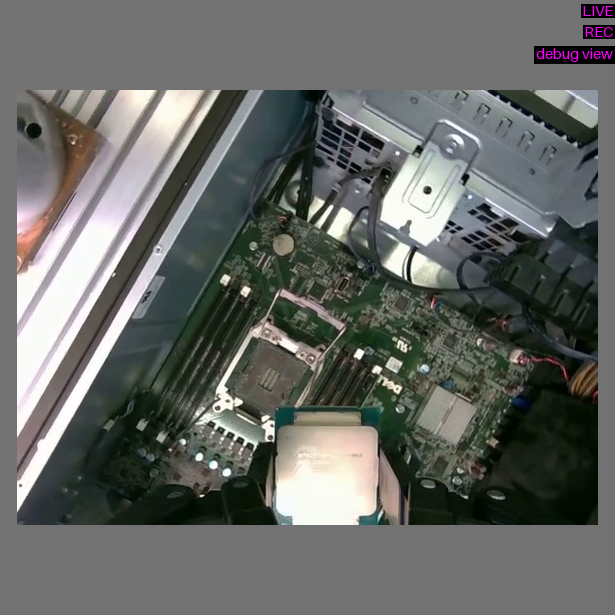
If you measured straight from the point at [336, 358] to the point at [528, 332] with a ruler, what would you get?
184 millimetres.
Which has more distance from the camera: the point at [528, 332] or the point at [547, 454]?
The point at [528, 332].
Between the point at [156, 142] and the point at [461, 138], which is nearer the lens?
The point at [461, 138].
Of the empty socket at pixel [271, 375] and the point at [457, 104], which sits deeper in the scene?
The empty socket at pixel [271, 375].
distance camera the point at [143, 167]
350 millimetres.
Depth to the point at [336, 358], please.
331 millimetres.
